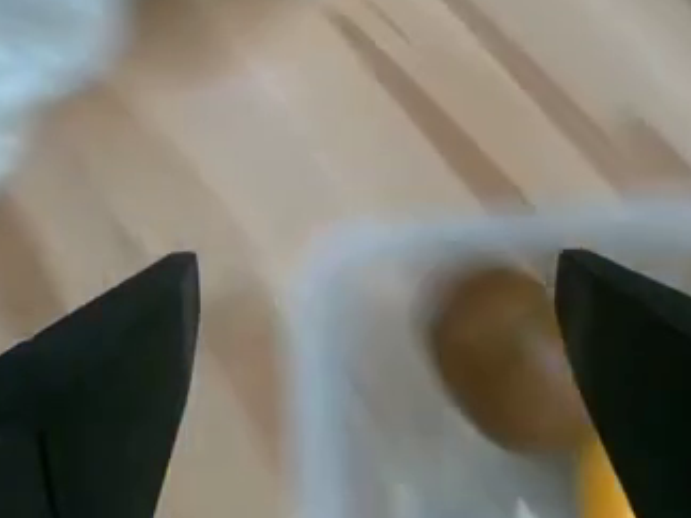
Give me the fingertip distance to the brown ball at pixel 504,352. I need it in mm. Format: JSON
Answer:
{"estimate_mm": 135}
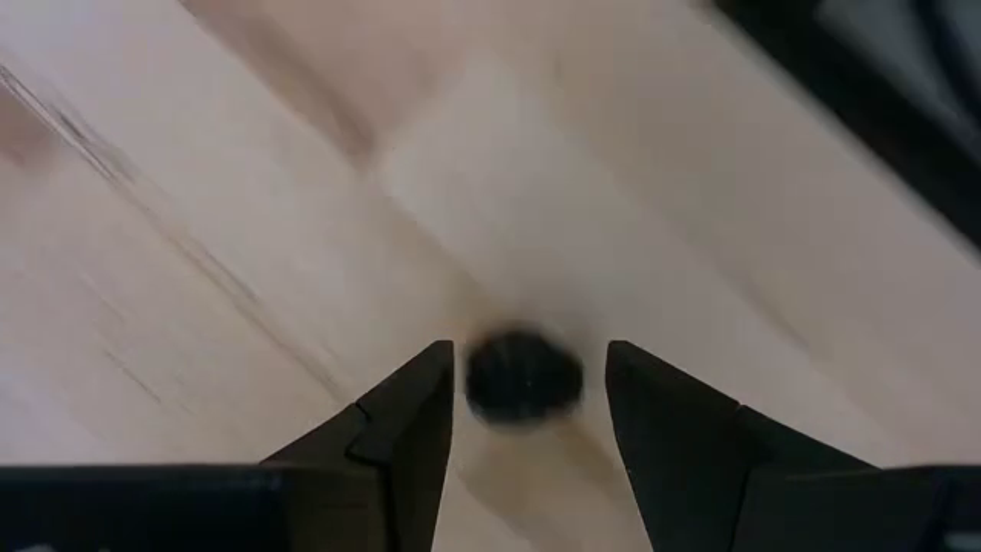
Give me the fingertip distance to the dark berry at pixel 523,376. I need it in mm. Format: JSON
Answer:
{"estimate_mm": 4}
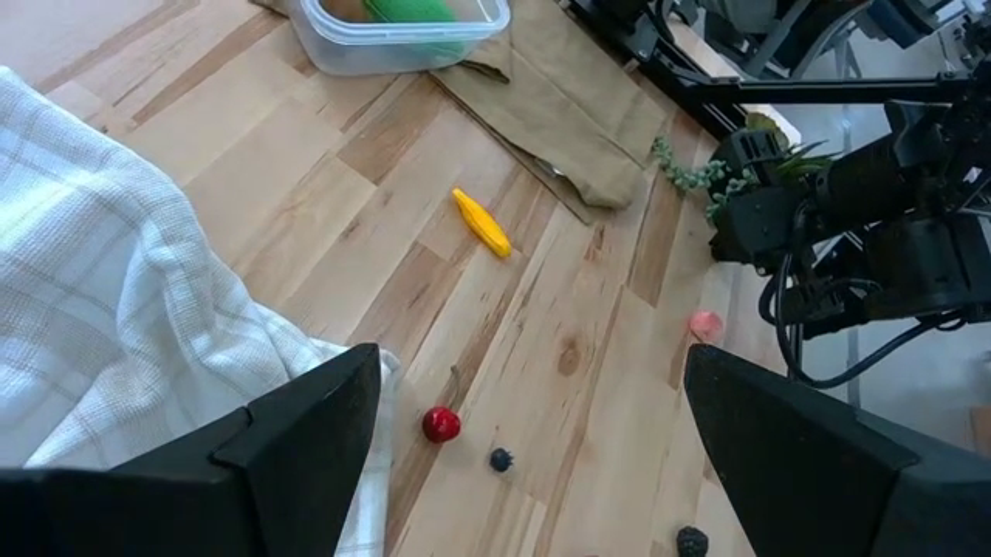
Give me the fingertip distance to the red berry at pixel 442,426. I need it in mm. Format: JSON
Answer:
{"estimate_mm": 218}
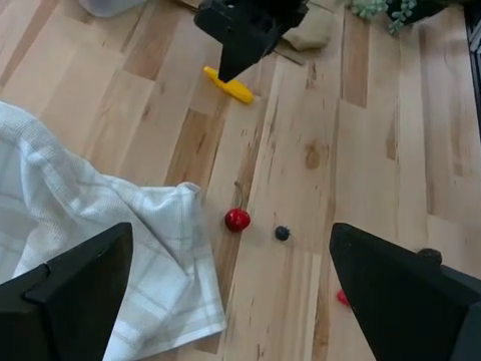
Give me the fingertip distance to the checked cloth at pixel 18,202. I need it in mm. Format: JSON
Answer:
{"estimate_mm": 204}
